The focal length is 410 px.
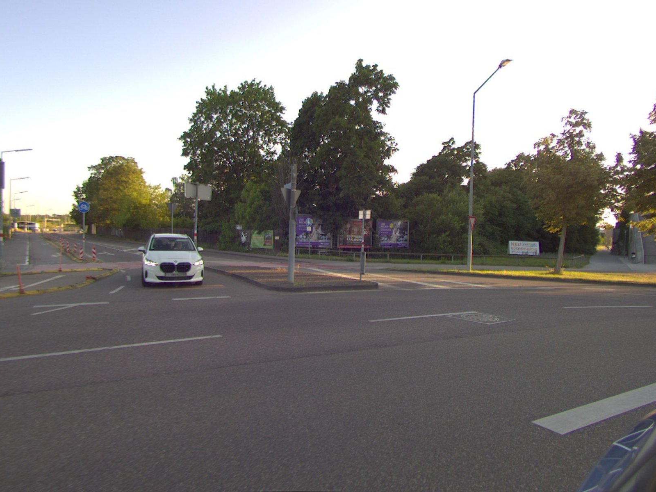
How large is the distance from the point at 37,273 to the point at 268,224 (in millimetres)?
21210

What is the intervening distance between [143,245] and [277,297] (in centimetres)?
533

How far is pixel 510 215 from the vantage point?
55969 millimetres

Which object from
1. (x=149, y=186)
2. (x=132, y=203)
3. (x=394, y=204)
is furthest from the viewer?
(x=149, y=186)

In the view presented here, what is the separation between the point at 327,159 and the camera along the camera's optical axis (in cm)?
3153

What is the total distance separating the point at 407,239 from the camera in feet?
130

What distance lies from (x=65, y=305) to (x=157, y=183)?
195 feet

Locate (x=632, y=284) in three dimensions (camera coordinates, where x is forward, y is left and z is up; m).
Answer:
(18.54, -13.06, -1.58)

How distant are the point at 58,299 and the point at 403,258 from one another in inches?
1046

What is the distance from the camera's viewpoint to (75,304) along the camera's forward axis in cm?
850

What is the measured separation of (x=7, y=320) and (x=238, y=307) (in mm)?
4144

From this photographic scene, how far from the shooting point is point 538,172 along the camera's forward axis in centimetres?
2213

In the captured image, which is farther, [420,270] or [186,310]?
[420,270]

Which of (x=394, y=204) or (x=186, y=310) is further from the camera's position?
(x=394, y=204)

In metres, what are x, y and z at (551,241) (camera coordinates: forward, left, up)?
(72.47, -37.96, 0.76)

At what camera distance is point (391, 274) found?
19.0m

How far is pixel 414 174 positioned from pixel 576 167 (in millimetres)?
29509

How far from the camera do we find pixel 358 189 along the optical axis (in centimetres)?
3160

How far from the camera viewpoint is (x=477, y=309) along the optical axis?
9367 millimetres

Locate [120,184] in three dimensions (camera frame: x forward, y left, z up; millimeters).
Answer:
(62332, 33010, 9356)

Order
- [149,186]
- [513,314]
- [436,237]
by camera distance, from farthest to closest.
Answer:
[149,186]
[436,237]
[513,314]

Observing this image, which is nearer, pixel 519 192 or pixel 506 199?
pixel 506 199

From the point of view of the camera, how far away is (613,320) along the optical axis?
8.68m
